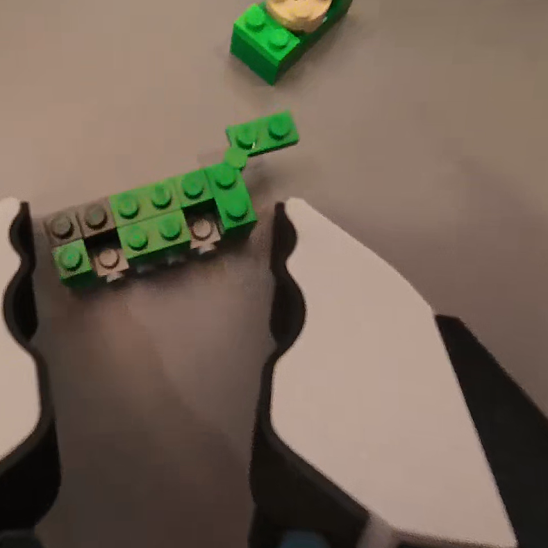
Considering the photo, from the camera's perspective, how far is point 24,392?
0.237ft

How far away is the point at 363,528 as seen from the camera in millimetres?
69

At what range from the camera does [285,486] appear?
75 millimetres

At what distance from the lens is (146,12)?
0.152 metres

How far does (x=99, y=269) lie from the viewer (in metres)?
0.128
